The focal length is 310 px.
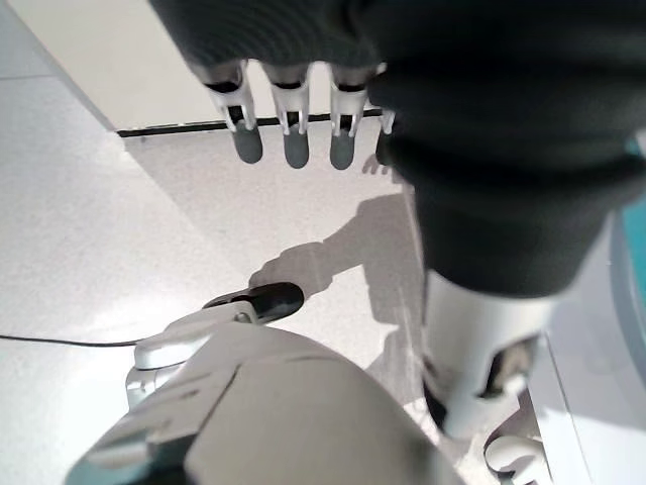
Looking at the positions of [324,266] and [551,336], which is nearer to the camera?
[551,336]

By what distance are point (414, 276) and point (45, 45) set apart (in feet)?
2.323

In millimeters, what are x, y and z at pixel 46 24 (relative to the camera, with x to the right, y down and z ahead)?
(-352, -315, 406)

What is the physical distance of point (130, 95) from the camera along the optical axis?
544 mm

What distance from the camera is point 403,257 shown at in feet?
2.194

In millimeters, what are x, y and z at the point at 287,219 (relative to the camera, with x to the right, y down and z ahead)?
(-65, -101, 657)

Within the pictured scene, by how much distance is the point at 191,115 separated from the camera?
61.9cm

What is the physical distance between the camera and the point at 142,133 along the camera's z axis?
643 mm

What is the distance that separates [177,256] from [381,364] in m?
0.458

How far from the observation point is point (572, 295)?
16.71 inches

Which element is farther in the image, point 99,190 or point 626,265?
point 99,190

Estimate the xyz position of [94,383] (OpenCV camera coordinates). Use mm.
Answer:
(-391, 203, 550)

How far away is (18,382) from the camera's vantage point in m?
0.536

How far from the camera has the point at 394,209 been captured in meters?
0.681

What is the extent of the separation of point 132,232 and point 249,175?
0.257m

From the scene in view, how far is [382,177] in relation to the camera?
0.689 m

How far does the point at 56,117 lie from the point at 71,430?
23.48 inches

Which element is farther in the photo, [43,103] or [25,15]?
[43,103]

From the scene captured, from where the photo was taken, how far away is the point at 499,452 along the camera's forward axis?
0.583 m

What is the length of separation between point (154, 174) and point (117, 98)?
0.139 metres

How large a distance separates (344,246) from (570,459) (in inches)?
19.71
